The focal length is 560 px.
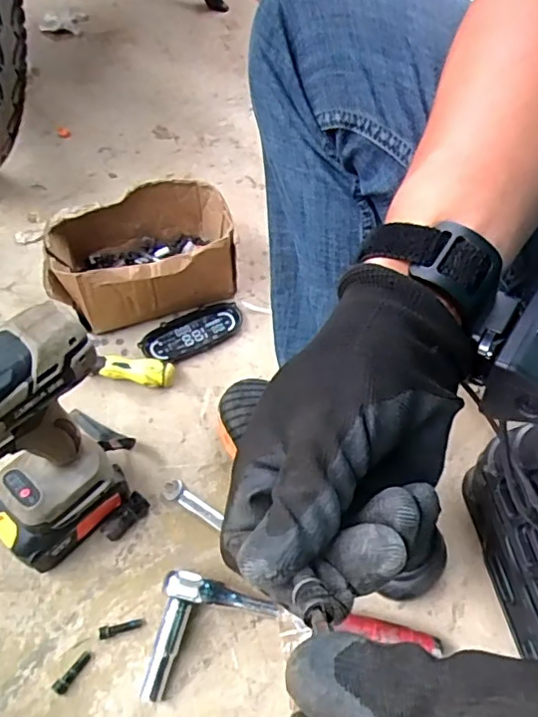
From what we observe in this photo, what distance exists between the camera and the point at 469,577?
541 millimetres

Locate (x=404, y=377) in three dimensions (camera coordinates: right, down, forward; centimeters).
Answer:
(5.1, 0.7, 21.0)

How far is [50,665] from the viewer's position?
48.3 centimetres

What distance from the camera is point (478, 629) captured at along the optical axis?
51.6cm

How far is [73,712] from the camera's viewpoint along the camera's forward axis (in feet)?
1.520

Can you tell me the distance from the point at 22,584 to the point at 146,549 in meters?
0.116

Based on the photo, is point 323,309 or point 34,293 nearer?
point 323,309

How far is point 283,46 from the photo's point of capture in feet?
1.129

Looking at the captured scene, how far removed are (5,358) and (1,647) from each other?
289 millimetres

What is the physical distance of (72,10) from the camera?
1155 millimetres

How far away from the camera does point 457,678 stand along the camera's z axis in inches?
4.77

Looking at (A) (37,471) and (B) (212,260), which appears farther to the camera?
(B) (212,260)

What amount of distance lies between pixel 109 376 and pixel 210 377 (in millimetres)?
116

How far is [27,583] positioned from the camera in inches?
20.42

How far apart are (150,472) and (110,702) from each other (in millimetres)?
207

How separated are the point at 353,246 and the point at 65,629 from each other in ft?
1.367

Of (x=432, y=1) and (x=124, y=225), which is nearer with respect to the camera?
(x=432, y=1)

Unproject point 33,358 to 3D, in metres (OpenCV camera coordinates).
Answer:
(-0.156, 0.000, 0.370)

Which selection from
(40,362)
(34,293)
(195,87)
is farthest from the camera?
(195,87)

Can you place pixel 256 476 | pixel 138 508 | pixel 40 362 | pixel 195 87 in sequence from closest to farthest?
1. pixel 256 476
2. pixel 40 362
3. pixel 138 508
4. pixel 195 87

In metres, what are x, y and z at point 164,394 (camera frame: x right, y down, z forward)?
(-0.120, 0.042, 0.644)

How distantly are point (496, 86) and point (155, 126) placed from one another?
2.603 ft

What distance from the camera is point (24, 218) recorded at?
2.608ft
